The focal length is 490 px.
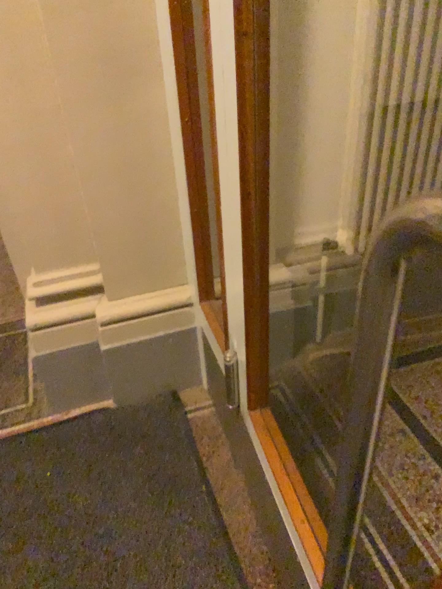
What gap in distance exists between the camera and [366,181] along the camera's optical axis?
167 centimetres

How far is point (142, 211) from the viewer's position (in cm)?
148

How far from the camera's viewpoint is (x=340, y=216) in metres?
1.80

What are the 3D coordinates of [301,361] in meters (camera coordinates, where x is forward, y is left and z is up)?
(1.93, -0.32, -0.29)

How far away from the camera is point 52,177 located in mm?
1403

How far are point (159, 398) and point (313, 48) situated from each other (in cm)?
126

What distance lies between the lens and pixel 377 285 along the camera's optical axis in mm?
1250

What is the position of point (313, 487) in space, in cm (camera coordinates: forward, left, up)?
(154, -29, -62)

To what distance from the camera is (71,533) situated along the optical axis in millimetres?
1402

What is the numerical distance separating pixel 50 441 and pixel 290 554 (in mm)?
855

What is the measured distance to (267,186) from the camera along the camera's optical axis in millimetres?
894

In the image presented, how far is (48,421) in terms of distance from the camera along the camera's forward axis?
1736mm

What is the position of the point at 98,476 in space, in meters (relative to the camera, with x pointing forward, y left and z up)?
(1.55, 0.38, -0.59)

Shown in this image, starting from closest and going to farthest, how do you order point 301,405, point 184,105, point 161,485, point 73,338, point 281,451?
point 281,451, point 184,105, point 161,485, point 73,338, point 301,405

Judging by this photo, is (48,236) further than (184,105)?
Yes

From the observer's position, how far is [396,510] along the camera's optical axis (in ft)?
4.19

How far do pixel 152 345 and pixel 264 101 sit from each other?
41.3 inches

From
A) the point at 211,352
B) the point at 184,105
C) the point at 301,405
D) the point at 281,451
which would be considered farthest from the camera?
the point at 301,405

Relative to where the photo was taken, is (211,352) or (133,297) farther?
(133,297)

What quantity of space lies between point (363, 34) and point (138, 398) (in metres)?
1.38

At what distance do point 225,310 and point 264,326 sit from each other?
0.53 ft

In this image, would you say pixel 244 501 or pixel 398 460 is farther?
pixel 398 460

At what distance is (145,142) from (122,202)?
19 centimetres
